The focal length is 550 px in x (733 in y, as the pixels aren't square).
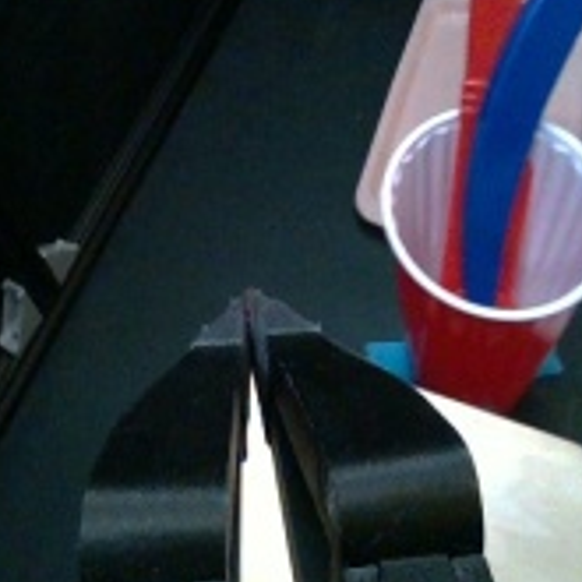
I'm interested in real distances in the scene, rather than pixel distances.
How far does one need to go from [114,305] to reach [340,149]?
19.6 centimetres

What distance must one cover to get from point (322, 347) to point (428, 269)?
20.1 centimetres

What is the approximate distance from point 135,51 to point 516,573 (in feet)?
1.303

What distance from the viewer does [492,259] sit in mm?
259

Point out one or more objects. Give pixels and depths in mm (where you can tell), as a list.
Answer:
- blue toy knife [516, 125]: 240 mm
- flat pink tray [435, 104]

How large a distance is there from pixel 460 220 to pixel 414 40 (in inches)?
9.63

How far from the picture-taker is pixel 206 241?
416mm

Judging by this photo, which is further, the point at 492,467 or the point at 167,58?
the point at 167,58

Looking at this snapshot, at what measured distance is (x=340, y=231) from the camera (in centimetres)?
40.0

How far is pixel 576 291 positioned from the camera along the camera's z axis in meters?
0.227

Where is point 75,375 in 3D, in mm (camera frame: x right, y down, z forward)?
(-153, 45, 384)

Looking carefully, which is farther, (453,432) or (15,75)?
(15,75)

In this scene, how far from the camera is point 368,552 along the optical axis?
0.244 feet

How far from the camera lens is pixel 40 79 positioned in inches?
14.47

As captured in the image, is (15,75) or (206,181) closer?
(15,75)

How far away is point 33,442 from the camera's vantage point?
36.7cm

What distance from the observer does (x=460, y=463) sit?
0.254ft

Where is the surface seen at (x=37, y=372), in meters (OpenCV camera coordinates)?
(-0.186, 0.045, 0.391)
